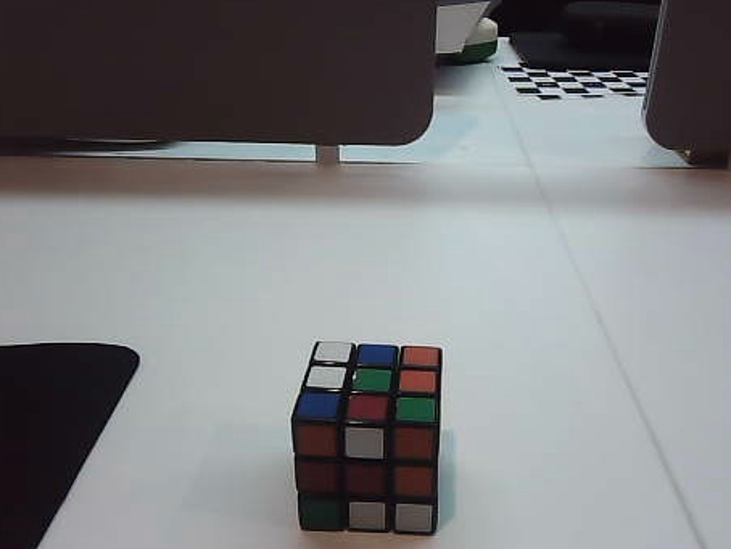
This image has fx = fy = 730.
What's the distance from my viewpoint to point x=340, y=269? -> 52.6 cm
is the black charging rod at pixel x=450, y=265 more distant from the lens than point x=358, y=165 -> not in view
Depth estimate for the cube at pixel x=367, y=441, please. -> 27.8 cm
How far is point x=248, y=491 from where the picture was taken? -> 32.6 cm
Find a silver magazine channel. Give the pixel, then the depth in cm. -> not in frame
